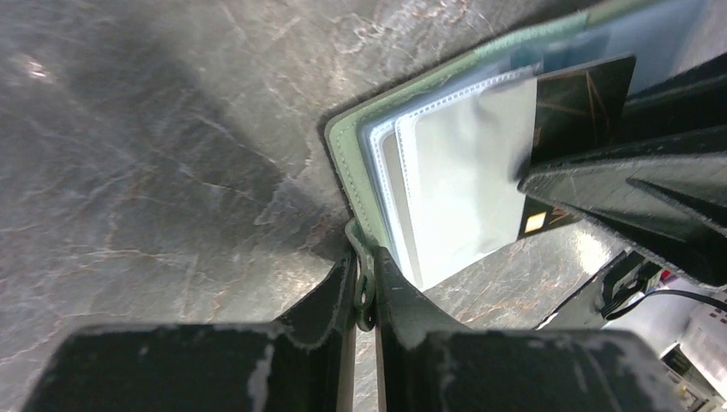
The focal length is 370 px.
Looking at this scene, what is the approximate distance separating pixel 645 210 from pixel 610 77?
0.051 m

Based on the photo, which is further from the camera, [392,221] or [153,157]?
[392,221]

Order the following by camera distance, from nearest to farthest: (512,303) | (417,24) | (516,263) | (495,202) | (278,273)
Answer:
(417,24)
(278,273)
(495,202)
(516,263)
(512,303)

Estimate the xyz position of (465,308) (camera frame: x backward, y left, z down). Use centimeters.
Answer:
(-22.4, -5.8, 6.1)

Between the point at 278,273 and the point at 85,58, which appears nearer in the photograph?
the point at 85,58

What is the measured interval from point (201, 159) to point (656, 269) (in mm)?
393

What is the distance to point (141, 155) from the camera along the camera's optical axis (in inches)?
3.73

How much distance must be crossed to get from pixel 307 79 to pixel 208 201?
0.046 m

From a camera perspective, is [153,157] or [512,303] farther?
[512,303]

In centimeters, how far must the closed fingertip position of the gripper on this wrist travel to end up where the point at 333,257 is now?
1.3

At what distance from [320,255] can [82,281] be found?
7.4 centimetres

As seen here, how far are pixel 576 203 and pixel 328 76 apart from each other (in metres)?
0.108

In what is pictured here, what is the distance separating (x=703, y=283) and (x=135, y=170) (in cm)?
19.3

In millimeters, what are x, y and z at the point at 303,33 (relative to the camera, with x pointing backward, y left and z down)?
(-98, 18, -46)

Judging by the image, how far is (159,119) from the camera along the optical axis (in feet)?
0.303

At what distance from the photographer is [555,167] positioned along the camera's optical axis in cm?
13.8

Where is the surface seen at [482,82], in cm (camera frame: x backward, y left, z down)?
(-12.7, -3.9, -4.3)

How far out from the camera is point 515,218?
0.173m

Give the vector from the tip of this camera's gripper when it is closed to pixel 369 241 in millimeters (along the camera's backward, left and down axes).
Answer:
(2, -2, -5)

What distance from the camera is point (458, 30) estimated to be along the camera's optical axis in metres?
0.120

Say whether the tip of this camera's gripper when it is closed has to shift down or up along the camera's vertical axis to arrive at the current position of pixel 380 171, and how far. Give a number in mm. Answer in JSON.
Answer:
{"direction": "up", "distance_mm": 31}

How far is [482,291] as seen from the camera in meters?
0.222

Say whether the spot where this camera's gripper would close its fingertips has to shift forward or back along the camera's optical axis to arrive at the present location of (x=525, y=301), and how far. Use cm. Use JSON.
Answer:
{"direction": "forward", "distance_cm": 11.3}

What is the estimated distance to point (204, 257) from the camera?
119 millimetres

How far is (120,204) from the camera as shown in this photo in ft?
0.324

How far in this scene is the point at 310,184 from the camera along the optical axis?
0.407 feet

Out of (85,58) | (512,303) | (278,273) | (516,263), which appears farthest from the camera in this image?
(512,303)
